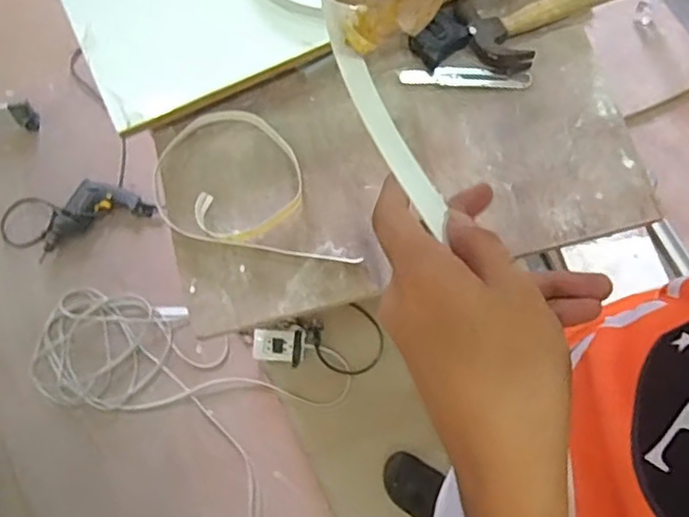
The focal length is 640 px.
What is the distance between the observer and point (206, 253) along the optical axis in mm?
803

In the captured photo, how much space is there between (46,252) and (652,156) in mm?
1544

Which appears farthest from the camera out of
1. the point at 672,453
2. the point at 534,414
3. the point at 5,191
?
the point at 5,191

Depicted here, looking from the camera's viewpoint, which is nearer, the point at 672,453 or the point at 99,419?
the point at 672,453

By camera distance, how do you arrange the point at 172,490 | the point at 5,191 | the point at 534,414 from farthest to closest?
the point at 5,191, the point at 172,490, the point at 534,414

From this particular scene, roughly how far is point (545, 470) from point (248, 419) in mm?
1290

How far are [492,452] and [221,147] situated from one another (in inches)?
26.45

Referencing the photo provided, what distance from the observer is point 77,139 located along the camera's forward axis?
1.866 m

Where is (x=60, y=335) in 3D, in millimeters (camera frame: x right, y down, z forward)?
(-681, 185, 1535)

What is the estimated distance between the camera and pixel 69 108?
1.907 metres

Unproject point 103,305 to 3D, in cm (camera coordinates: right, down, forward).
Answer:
(-58.0, 11.2, 154.1)

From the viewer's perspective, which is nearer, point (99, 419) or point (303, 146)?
point (303, 146)

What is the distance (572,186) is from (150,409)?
1075 millimetres

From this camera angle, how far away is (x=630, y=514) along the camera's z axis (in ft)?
0.953

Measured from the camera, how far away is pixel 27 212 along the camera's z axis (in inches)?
64.43

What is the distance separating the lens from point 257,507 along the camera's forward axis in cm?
141.2

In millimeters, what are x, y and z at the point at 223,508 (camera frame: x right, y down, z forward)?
(-267, 549, 1410)

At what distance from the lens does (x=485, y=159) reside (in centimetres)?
82.9

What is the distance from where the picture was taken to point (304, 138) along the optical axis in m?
0.859

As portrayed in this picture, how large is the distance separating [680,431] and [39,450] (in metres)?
1.463

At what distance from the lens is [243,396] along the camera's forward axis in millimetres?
1488

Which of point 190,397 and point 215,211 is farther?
point 190,397

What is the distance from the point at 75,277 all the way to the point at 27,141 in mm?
457
